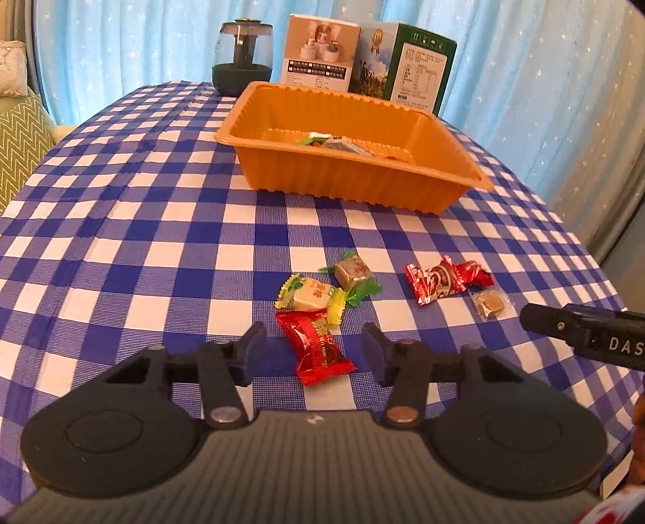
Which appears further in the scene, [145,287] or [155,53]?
[155,53]

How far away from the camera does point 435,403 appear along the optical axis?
6.14 inches

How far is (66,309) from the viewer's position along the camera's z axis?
0.154 meters

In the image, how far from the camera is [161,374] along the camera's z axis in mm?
73

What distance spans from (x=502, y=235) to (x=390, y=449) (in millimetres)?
345

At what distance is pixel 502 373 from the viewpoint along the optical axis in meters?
0.072

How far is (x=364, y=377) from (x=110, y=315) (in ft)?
0.548

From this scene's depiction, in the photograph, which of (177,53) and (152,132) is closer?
(152,132)

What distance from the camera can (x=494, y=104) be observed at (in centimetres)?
71.0

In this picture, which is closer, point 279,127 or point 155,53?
point 279,127

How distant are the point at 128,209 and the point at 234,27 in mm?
447

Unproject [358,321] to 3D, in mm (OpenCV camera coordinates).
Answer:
(29, 44, 196)

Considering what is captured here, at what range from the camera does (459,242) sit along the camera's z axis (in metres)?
0.285

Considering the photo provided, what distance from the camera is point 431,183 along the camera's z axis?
0.885 feet

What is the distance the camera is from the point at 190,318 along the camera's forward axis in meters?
0.176

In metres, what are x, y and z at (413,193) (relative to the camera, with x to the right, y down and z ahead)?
(0.099, -0.062, 0.286)

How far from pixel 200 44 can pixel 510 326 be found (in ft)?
3.265
